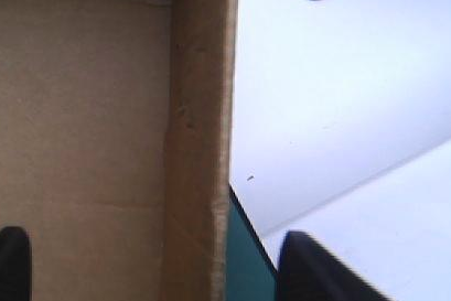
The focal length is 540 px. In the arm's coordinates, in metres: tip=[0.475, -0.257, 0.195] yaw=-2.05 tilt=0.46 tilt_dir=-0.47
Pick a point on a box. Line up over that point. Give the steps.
Box: pixel (14, 50)
Where the gripper would land: (150, 222)
Gap right in the image ~ -0.062 m
Gap up in the image ~ 0.076 m
Image right, in the arm's axes = (cos(yaw), sin(yaw)) = (cos(-2.05), sin(-2.05)) = (-0.461, -0.887)
Image up, in the arm's axes = (-sin(yaw), cos(yaw)) = (0.887, -0.461)
Move = gap right * image right + gap up * image up = -0.062 * (-0.461, -0.887) + 0.076 * (0.887, -0.461) = (0.096, 0.020) m
New position = tip + move = (0.475, -0.257) + (0.096, 0.020) = (0.571, -0.237) m
Length of the move = sqrt(0.096**2 + 0.020**2) = 0.098 m
Lined up already (within 0.02 m)? 0.098 >= 0.02, so no
